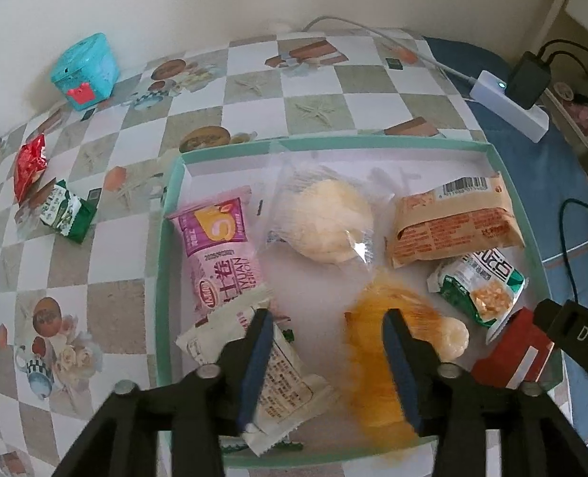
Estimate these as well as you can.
(1) How far away does the surface at <158, 331> sit from the point where this was shot, in inches? Number only.
Solution: 6.7
(2) Please estimate how far the surface at <172, 241> lies from the surface at <279, 411>. I need it in inches. Number only.
Solution: 5.5
(3) Straight-line distance, the surface at <163, 86> to the surface at <500, 261>, in inches? Number only.
Solution: 16.3
(4) In this picture, how far from the camera is the surface at <500, 261>, in inches? Number only.
Solution: 6.9
(5) Give me the direct distance from the surface at <228, 289> to the surface at <158, 331>. I need it in inches. Number only.
Solution: 2.3
(6) Camera distance of the surface at <279, 411>, in inches? Number only.
Solution: 5.5
(7) Next: the surface at <172, 241> or the surface at <163, 86>, which is closer to the camera?
Solution: surface at <172, 241>
(8) What distance separates the surface at <560, 193> from the camera, in inches? Number only.
Solution: 9.2
